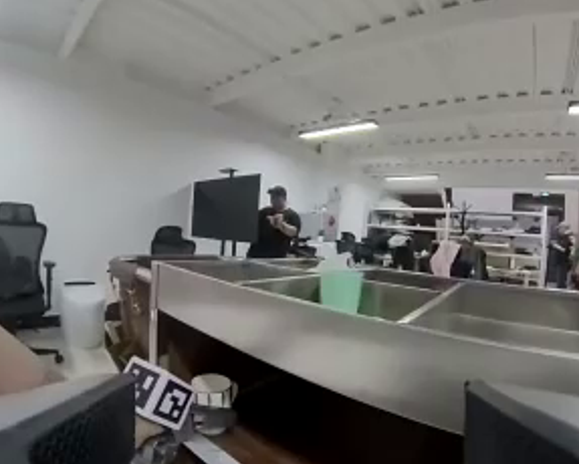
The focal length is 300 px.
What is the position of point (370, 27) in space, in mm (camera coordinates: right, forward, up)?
(692, 2272, 1761)

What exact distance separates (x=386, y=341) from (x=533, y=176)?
5.288m

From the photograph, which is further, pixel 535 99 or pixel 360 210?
pixel 360 210

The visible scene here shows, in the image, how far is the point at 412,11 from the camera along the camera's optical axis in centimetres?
197.9

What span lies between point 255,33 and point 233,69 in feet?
2.666

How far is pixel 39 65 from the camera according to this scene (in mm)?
2340

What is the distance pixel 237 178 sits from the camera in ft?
10.840

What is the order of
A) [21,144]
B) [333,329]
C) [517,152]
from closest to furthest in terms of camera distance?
[333,329]
[21,144]
[517,152]

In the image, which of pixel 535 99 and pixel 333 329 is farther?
pixel 535 99

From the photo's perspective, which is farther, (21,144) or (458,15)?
(21,144)

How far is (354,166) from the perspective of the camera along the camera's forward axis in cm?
523.9

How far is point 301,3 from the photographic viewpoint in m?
2.052

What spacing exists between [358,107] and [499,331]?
4.098 m

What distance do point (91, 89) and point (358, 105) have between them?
3.338m

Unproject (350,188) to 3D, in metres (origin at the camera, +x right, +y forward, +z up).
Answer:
(1.055, 5.202, 0.755)

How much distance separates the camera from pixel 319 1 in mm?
2018

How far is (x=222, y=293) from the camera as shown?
37.7 cm

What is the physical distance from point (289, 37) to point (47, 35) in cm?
243.4

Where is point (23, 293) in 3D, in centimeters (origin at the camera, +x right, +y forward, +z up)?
(-196.7, 181.1, -46.1)

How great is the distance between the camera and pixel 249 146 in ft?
14.684

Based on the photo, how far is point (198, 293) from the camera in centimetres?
41.3

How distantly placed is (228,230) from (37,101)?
246.4cm

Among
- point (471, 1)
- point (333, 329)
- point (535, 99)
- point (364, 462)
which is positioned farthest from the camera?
point (535, 99)
